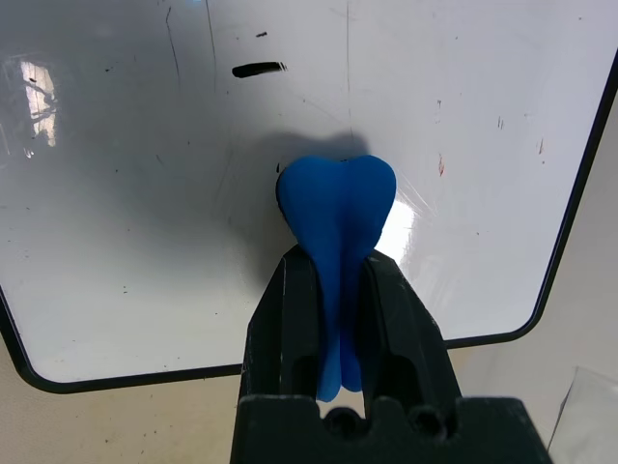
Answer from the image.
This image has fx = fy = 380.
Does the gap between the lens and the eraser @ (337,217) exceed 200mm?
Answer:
nope
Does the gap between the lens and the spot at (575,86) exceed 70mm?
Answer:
yep
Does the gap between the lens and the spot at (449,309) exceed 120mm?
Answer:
yep
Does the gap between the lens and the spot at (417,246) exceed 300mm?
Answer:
nope
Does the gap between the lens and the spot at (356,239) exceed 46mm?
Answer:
yep
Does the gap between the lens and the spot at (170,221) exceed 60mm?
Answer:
yep
